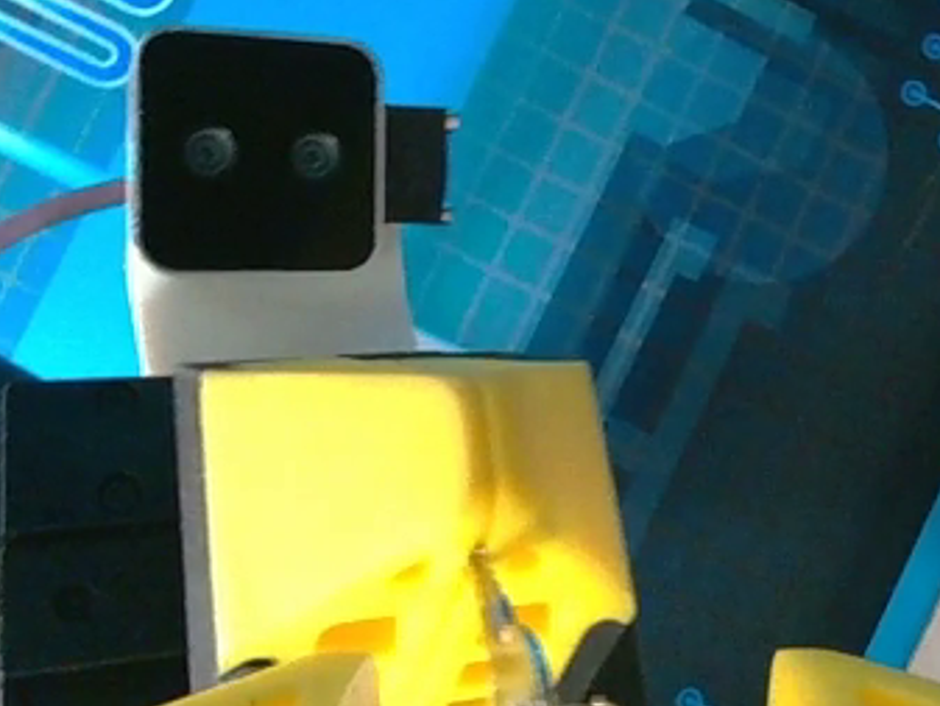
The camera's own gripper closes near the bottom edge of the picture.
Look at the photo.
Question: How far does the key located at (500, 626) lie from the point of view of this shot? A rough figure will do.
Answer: 13 cm

